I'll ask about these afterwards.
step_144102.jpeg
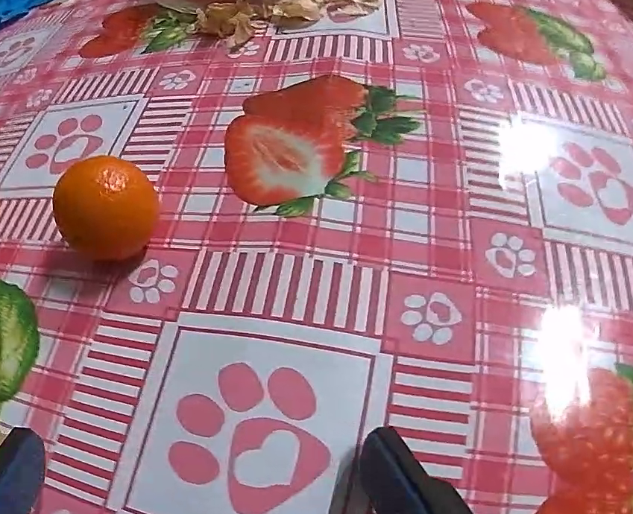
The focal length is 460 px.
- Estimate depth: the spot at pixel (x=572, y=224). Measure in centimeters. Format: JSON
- {"answer_cm": 16.2}
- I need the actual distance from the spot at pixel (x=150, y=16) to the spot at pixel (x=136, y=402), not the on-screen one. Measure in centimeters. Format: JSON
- {"answer_cm": 26.7}
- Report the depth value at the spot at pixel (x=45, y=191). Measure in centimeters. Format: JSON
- {"answer_cm": 18.8}
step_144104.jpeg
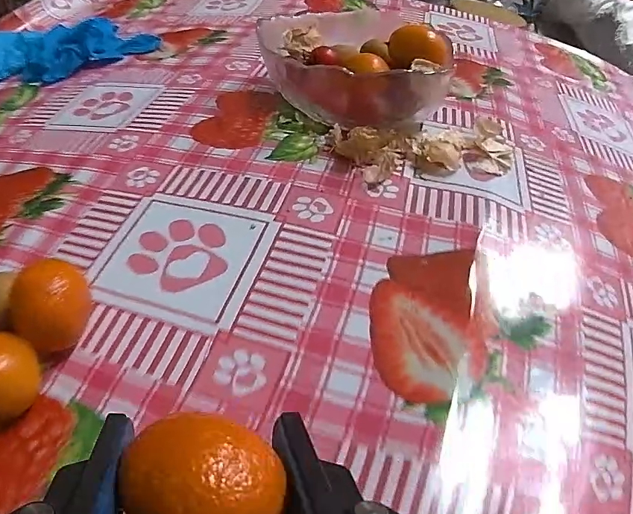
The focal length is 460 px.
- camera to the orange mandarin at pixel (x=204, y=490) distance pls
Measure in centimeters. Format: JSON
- {"answer_cm": 8.1}
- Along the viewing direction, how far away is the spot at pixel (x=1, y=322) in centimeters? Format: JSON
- {"answer_cm": 15.7}
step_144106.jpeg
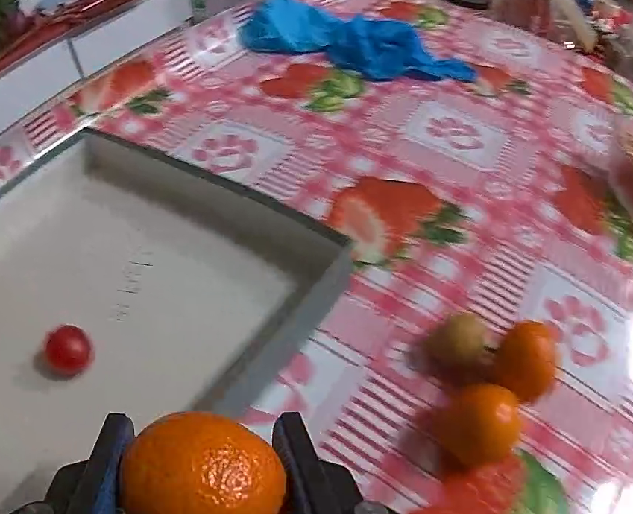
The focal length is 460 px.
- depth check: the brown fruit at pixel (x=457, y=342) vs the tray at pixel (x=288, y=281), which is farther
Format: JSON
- {"answer": "tray"}
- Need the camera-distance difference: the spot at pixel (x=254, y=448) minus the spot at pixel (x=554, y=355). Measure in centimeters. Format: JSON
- {"answer_cm": -8.6}
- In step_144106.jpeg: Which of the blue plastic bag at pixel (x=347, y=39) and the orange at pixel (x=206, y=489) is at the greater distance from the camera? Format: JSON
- {"answer": "blue plastic bag"}
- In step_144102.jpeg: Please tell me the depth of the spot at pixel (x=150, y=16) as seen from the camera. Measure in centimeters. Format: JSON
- {"answer_cm": 27.6}
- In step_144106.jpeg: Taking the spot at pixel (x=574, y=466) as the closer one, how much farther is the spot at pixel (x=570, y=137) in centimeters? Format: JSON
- {"answer_cm": 17.6}
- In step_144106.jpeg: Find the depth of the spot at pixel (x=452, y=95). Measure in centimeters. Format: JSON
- {"answer_cm": 37.8}
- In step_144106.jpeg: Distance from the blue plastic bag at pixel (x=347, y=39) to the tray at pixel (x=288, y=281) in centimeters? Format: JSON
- {"answer_cm": 29.7}
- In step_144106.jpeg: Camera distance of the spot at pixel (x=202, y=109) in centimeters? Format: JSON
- {"answer_cm": 35.4}
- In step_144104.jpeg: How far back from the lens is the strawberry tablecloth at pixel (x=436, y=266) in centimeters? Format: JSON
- {"answer_cm": 20.4}
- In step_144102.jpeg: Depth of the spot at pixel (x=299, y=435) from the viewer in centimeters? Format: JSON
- {"answer_cm": 12.4}
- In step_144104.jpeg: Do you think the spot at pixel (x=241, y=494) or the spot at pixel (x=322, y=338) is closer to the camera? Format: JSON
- {"answer": "spot at pixel (x=241, y=494)"}
